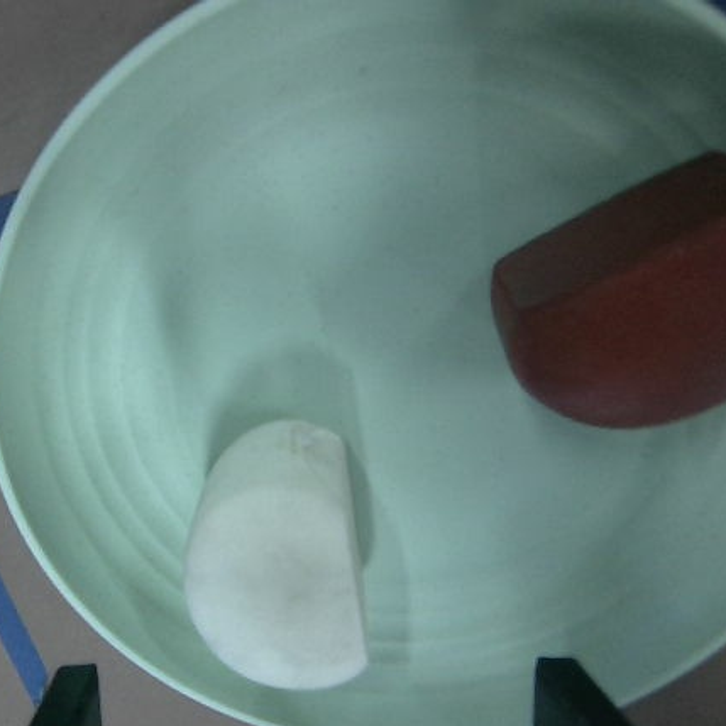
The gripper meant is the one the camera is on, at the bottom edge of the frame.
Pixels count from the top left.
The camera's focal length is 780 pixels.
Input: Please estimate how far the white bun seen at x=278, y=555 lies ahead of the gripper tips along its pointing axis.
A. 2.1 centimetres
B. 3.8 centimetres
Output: A. 2.1 centimetres
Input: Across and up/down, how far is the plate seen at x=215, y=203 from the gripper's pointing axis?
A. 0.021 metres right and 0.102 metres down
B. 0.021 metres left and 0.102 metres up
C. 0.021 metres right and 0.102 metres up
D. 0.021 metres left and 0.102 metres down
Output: B. 0.021 metres left and 0.102 metres up
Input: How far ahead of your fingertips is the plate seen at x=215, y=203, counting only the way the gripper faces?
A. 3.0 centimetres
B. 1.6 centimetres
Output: A. 3.0 centimetres
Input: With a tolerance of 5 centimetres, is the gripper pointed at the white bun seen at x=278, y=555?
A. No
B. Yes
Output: B. Yes
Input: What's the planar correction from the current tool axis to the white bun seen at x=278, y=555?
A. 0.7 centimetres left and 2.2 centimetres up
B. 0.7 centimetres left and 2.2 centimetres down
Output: A. 0.7 centimetres left and 2.2 centimetres up
